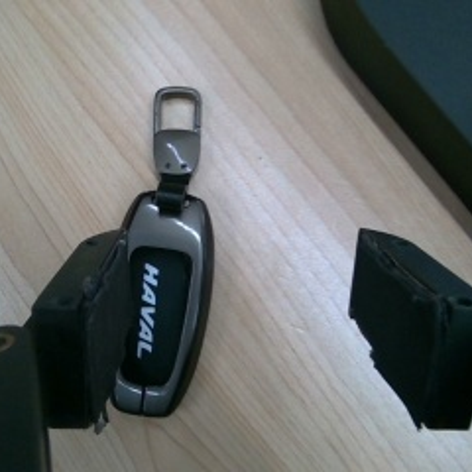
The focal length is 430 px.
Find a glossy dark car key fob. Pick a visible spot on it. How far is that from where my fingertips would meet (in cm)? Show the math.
Where the fingertips would meet: at (239, 260), depth: about 11.2 cm
Glossy dark car key fob: at (168, 225), depth: about 16.8 cm
Forward = object depth - fingertip depth = 16.8 - 11.2 = 5.6 cm
Right of the fingertips: about -2.4 cm
Down from the fingertips: about -1.1 cm
Total distance = sqrt(forward^2 + right^2 + down^2) = sqrt(5.6^2 + (-2.4)^2 + (-1.1)^2) = 6.2 cm
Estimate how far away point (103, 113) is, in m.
0.197
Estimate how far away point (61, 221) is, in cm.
18.9
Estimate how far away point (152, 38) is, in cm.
20.2
